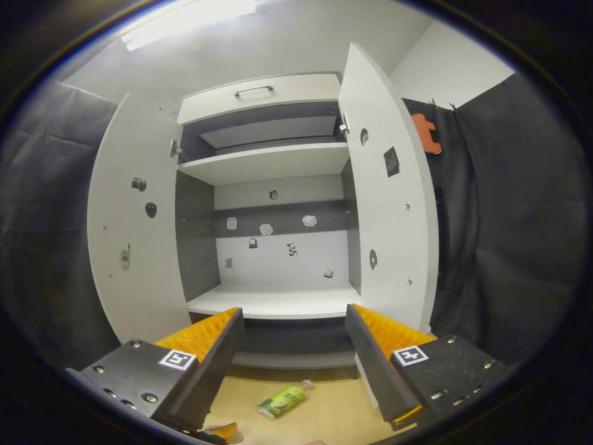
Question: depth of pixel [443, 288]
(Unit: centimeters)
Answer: About 73.8cm from the camera.

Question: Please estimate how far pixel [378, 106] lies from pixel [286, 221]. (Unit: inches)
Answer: That's roughly 21.1in.

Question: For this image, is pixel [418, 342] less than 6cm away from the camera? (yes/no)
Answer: No.

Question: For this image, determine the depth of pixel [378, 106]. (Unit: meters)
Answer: It's about 0.230m away.

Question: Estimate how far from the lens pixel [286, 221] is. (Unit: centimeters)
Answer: That's 70.4cm.

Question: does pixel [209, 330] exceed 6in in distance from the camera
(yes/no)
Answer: No.

